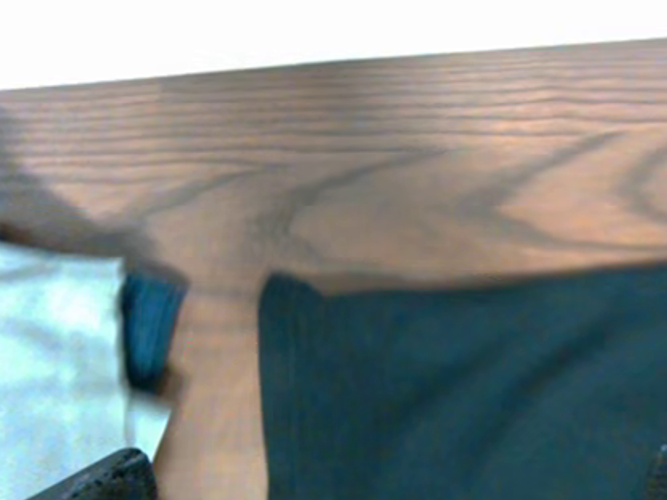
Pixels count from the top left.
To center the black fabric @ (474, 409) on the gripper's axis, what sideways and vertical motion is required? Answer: right: 3.7 centimeters, down: 9.8 centimeters
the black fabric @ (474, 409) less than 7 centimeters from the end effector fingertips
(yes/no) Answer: no
